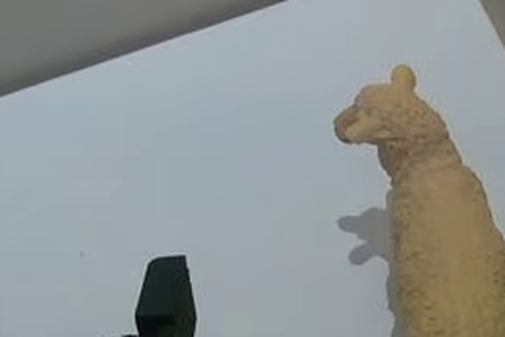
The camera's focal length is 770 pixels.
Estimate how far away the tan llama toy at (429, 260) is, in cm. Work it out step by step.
Physical size ~ 2.7 cm
Opposite edges: (389, 271), (503, 241)
Size in pixels = sqrt((503 - 389)**2 + (271 - 241)**2) = 118 px
Distance from the camera = focal length * physical size / size in pixels = 770 * 2.7 / 118 = 17.6 cm
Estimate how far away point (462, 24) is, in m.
0.305
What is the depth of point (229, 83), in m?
0.297
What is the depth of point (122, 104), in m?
0.297
